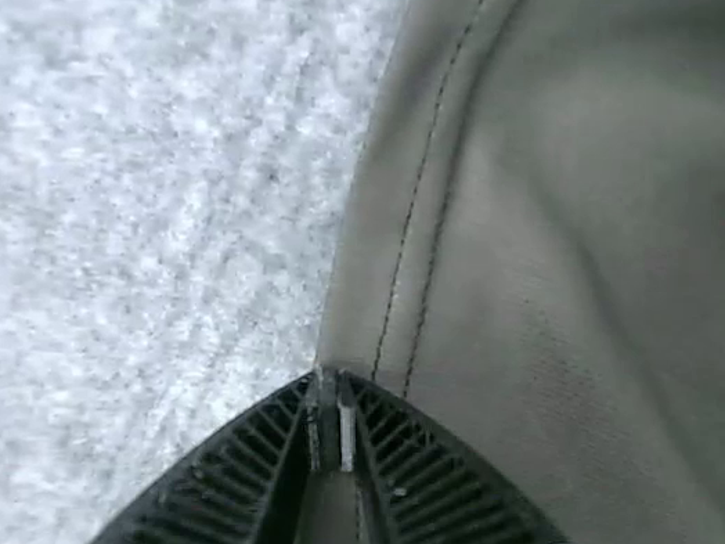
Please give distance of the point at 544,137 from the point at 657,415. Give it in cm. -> approx. 6.0 centimetres
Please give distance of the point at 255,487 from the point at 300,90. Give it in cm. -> approx. 7.2 centimetres
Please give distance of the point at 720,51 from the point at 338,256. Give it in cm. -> approx. 7.9 centimetres
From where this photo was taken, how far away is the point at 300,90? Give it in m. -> approx. 0.120 metres
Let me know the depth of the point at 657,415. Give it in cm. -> approx. 12.6 centimetres
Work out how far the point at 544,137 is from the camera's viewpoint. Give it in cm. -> approx. 11.9 centimetres
